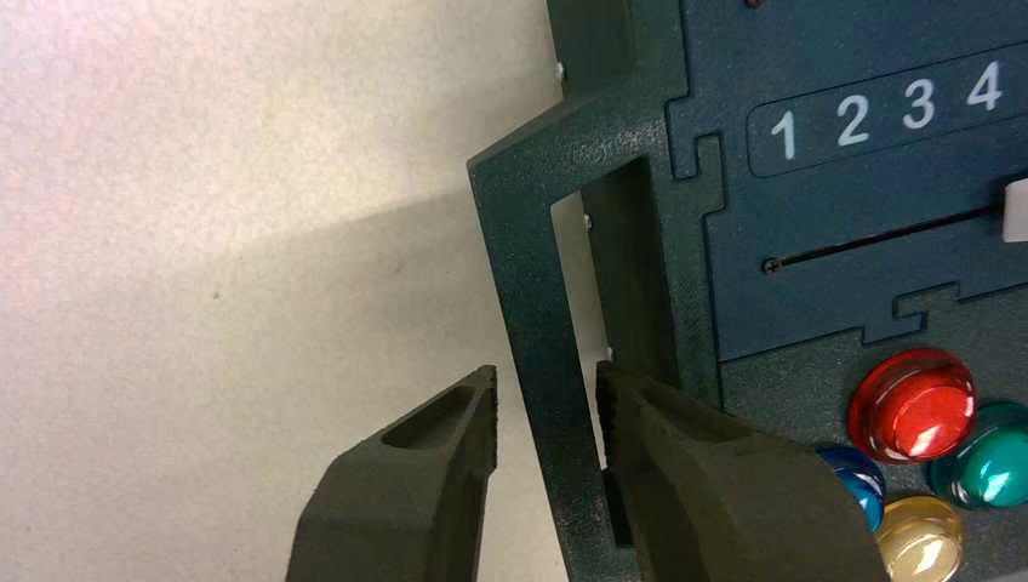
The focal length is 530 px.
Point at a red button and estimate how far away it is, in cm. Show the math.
Position in the image: (912, 405)
Edges: (911, 351), (911, 462)
Span in pixels = 462 - 351 = 111 px
Actual span ≈ 2.8 cm
Distance = focal length * actual span / span in pixels = 530 * 2.8 / 111 = 13.4 cm
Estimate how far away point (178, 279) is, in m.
0.192
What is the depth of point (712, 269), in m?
0.116
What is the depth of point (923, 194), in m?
0.116
